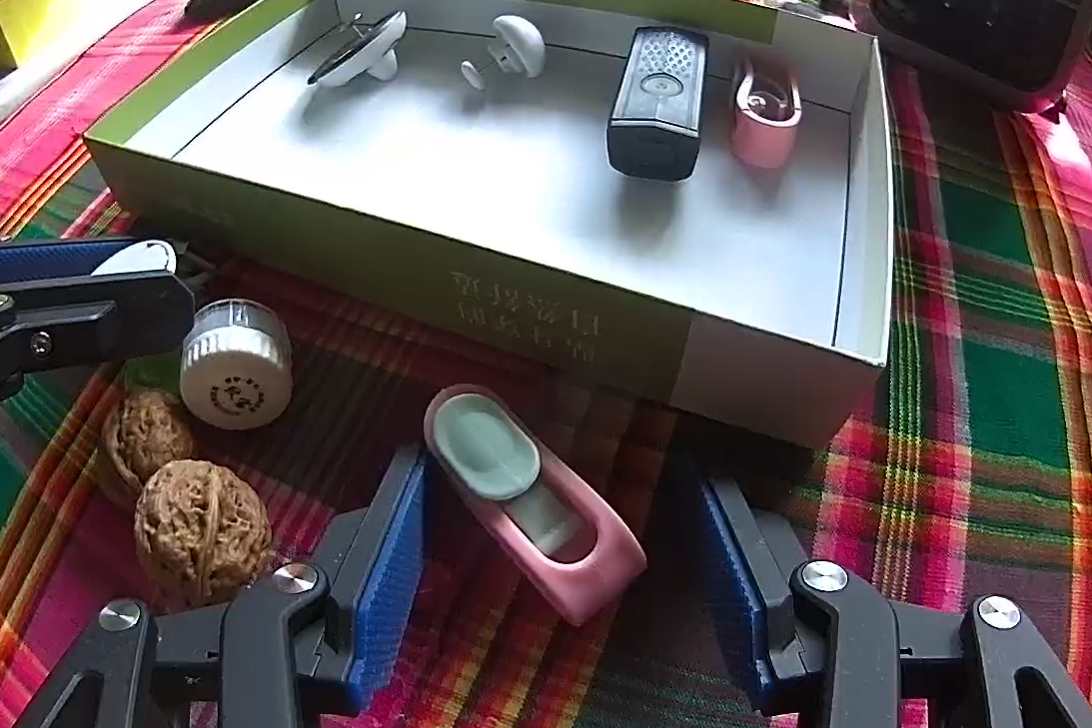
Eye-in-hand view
Determine whether the pink clip at pixel (532,501) is wider than 0.8 centimeters. True or false?
=> True.
From where this photo was taken, how far away is the box at pixel (493,177)?
=> 18.7 centimeters.
Estimate depth: the pink clip at pixel (532,501).
=> 10.6 centimeters.
What is the distance between the camera and the small white cap at pixel (237,349)?
=> 11.9 centimeters.
